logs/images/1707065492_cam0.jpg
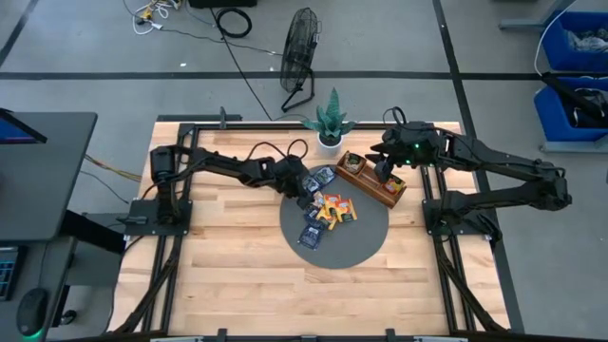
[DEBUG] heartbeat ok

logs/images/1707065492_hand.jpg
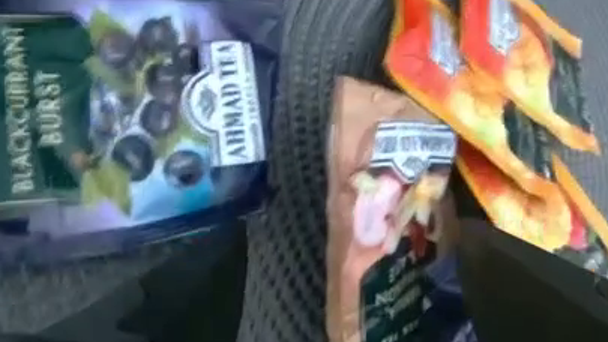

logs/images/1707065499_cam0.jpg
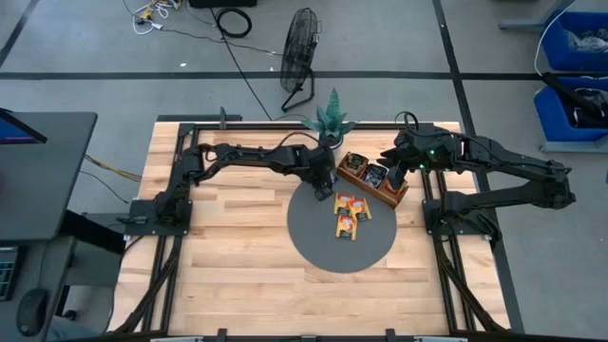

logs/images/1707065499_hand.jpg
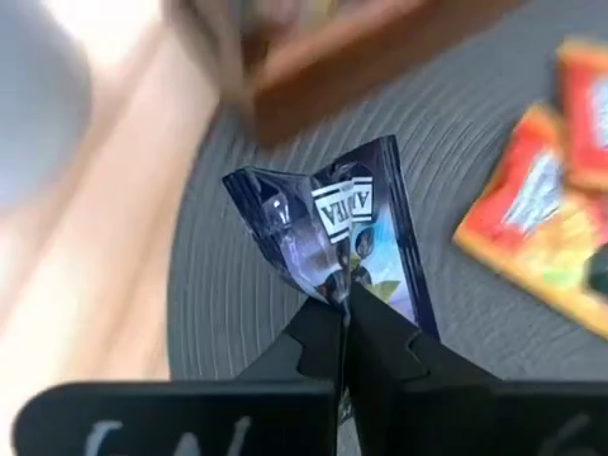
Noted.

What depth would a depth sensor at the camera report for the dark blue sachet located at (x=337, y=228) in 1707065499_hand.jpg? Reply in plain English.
Its depth is about 98 mm.
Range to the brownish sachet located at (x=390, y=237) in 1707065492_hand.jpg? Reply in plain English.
Close to 130 mm.
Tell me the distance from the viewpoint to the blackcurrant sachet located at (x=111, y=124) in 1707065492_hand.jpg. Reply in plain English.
Looks like 108 mm.
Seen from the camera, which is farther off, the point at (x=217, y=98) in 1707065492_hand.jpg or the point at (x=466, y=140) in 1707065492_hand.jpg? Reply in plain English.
The more distant is the point at (x=466, y=140) in 1707065492_hand.jpg.
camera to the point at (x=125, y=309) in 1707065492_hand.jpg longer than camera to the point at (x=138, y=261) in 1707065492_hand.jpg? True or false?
false
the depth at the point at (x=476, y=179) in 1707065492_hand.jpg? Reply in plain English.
Estimated at 144 mm.
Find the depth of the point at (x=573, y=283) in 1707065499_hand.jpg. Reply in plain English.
149 mm or so.
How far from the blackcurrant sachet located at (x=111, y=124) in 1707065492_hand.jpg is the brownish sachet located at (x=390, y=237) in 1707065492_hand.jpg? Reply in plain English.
Straight line: 75 mm.
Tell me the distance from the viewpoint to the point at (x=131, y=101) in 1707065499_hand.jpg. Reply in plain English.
It's 155 mm away.
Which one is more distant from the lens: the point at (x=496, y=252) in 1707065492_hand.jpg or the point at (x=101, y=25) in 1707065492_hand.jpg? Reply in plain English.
The point at (x=101, y=25) in 1707065492_hand.jpg is deeper.
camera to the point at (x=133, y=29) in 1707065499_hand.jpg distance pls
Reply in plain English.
160 mm.
